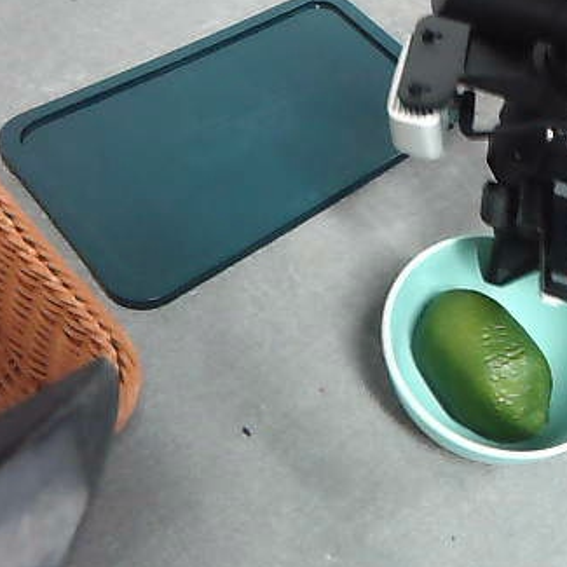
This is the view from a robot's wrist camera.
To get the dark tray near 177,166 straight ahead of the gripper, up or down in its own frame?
Down
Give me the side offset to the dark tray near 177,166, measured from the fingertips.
Left: 13.7cm
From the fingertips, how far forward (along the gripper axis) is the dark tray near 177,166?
35.9cm
